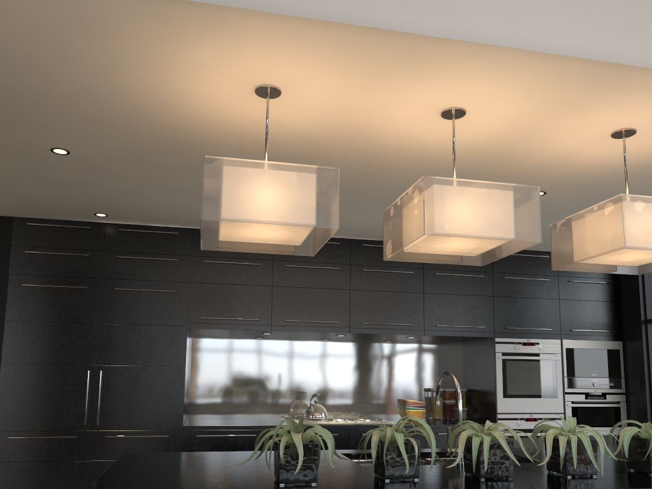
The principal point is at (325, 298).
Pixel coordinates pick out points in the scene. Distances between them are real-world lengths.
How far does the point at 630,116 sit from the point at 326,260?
2860 millimetres

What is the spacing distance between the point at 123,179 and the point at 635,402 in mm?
5056

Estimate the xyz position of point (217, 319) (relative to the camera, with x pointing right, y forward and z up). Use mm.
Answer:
(-939, 4864, -181)

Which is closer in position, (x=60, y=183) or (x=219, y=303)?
(x=60, y=183)

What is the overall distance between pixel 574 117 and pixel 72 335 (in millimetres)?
3954

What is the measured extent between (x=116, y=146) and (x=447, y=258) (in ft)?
6.41

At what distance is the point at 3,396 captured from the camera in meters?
4.44

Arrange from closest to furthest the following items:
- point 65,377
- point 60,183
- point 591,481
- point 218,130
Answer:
point 591,481 → point 218,130 → point 60,183 → point 65,377

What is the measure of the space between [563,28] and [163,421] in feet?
12.9

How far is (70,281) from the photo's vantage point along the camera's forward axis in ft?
15.3

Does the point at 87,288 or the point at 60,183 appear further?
the point at 87,288

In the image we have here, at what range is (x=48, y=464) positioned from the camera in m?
4.44

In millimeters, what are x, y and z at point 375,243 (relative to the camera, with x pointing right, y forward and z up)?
(462, 5264, 513)

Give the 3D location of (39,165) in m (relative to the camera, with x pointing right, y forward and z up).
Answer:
(-1.78, 3.50, 0.83)

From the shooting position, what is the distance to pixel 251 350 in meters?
5.57

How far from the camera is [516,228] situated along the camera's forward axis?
2.42m

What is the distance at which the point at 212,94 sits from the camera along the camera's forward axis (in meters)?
2.59

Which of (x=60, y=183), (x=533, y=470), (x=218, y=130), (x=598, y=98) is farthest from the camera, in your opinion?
(x=60, y=183)

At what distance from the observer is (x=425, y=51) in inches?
87.6

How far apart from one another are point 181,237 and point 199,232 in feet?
0.53

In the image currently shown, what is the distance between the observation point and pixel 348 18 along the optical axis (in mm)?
2060

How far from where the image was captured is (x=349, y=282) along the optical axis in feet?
16.9

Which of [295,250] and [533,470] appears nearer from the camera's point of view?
[533,470]
